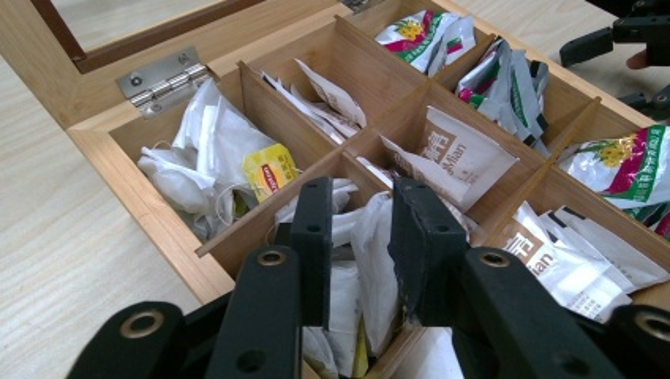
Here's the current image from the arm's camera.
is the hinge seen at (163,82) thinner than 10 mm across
no
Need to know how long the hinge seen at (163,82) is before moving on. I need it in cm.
Maybe 3.7 cm.
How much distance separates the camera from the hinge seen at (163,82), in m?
About 0.159 m.
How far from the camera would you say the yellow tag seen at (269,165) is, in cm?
Its depth is about 15.7 cm.
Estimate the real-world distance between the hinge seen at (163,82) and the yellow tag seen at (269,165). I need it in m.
That's roughly 0.063 m.
